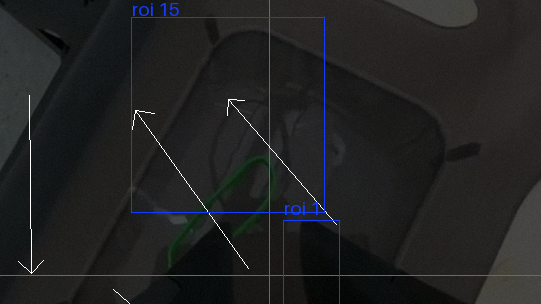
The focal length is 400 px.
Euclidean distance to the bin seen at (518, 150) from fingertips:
5.6 inches
